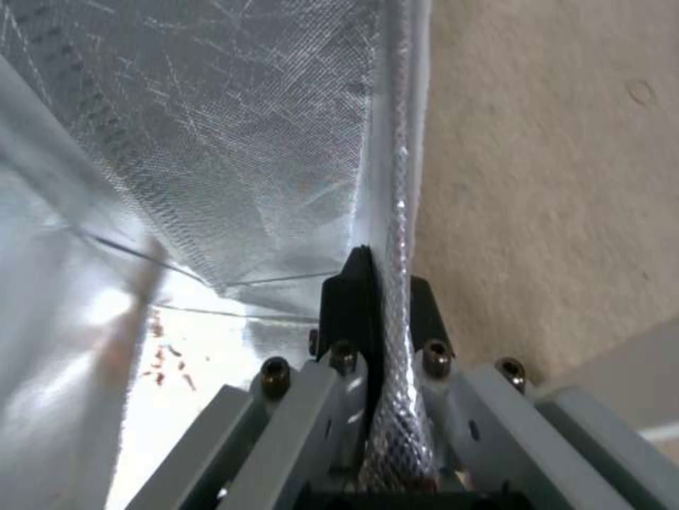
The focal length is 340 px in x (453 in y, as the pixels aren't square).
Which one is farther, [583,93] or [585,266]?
[583,93]

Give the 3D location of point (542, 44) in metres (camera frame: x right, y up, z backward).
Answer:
(0.322, 0.256, -0.544)

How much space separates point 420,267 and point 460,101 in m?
0.213

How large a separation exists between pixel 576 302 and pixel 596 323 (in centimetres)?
2.8

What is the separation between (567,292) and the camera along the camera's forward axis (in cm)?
39.8

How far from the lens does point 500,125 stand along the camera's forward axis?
47.4 cm

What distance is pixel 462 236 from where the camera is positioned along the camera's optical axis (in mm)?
407

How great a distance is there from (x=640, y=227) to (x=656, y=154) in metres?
0.112

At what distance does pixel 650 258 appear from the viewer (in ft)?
1.413

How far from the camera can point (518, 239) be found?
41.4cm

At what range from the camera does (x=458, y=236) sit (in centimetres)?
40.6

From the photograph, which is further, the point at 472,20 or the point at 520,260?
the point at 472,20

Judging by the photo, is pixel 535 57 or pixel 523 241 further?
pixel 535 57

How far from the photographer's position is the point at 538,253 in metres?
0.410

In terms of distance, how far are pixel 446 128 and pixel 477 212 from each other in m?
0.101

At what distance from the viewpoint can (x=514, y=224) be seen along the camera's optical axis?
0.421m

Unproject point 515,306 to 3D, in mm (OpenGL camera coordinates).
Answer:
(196, -41, -385)

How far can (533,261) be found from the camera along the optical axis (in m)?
0.406

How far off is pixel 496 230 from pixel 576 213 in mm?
117

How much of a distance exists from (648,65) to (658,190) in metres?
0.200

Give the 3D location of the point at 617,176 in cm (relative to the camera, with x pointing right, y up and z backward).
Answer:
(37.8, 8.4, -46.6)
